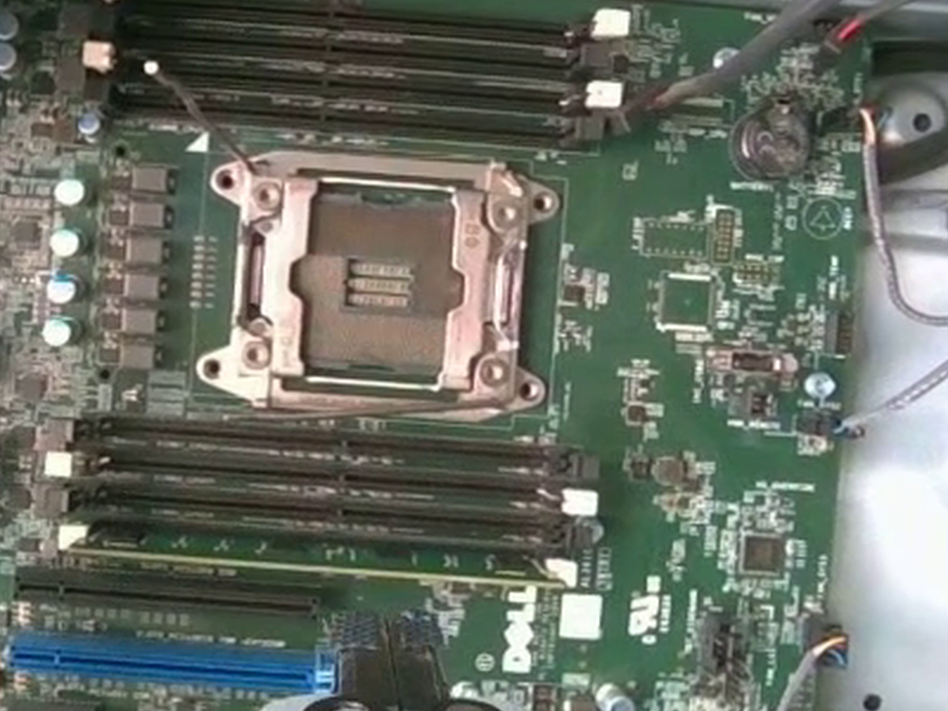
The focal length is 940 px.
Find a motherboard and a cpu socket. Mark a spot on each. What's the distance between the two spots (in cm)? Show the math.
Motherboard: at (325, 311), depth ~ 27.6 cm
Cpu socket: at (378, 285), depth ~ 27.6 cm
Difference in the image plane ~ 1.7 cm
Depth difference = 27.6 - 27.6 = 0.0 cm
Straight-line distance = sqrt(difference in the image plane**2 + depth difference**2) = sqrt(1.7**2 + 0.0**2) = 1.7 cm
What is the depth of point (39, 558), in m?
0.280
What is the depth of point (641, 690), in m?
0.280
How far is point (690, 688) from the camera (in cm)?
28.0
